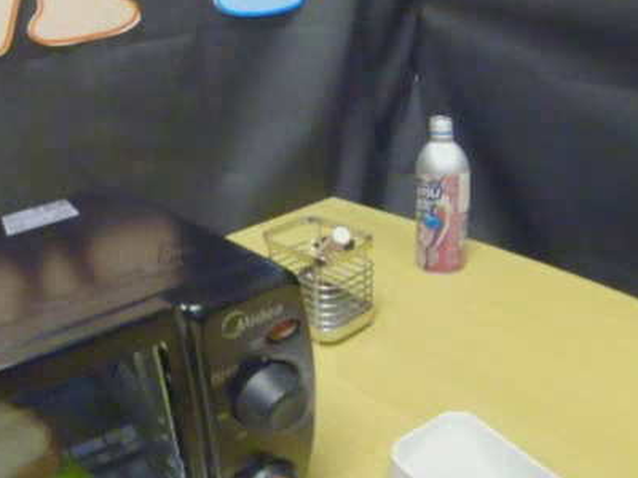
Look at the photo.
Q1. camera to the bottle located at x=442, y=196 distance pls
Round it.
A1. 59 cm

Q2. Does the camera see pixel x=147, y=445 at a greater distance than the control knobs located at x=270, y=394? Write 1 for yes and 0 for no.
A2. 1

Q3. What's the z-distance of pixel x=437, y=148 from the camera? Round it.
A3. 59 cm

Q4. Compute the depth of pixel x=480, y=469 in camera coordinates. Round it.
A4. 30 cm

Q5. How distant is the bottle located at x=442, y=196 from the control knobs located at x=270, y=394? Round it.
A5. 44 cm

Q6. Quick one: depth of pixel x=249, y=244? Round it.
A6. 77 cm

